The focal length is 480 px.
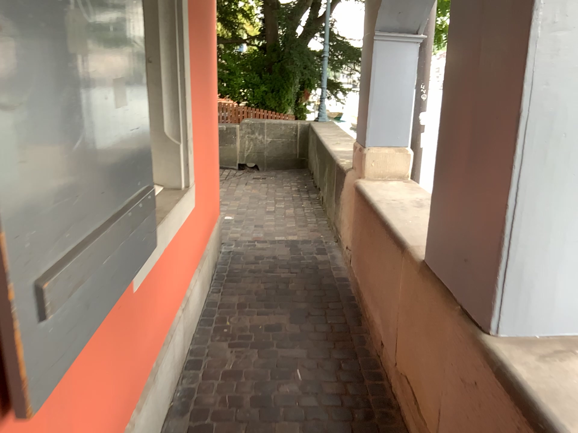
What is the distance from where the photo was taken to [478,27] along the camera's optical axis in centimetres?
137

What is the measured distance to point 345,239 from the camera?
3.79 meters

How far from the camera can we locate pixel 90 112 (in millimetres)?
1045

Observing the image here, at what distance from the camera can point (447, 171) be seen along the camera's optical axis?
1613 mm

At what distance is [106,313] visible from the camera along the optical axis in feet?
3.95

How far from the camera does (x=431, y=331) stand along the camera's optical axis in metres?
1.65

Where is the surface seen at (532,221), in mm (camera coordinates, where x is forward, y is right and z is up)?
(1249, 643, -11)

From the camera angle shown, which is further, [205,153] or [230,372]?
[205,153]

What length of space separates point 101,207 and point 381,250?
168 cm

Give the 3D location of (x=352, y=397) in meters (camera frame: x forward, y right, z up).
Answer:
(2.15, 0.30, -0.80)

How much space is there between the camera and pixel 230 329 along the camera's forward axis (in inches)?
106

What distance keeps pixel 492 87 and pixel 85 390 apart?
4.26ft

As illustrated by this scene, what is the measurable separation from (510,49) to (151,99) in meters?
1.70

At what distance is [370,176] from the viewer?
11.1 ft

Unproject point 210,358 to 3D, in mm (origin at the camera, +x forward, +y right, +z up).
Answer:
(2416, -372, -711)

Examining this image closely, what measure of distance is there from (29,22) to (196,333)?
208cm

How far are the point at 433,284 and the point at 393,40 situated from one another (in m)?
2.08

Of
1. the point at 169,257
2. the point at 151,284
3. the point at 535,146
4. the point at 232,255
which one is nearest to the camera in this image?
the point at 535,146

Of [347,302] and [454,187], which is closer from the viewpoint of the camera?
[454,187]

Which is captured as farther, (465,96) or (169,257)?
(169,257)

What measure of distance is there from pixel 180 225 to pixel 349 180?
1.77 metres

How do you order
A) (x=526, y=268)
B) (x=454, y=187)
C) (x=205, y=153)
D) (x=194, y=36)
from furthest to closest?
(x=205, y=153)
(x=194, y=36)
(x=454, y=187)
(x=526, y=268)

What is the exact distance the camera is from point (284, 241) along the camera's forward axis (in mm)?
4191
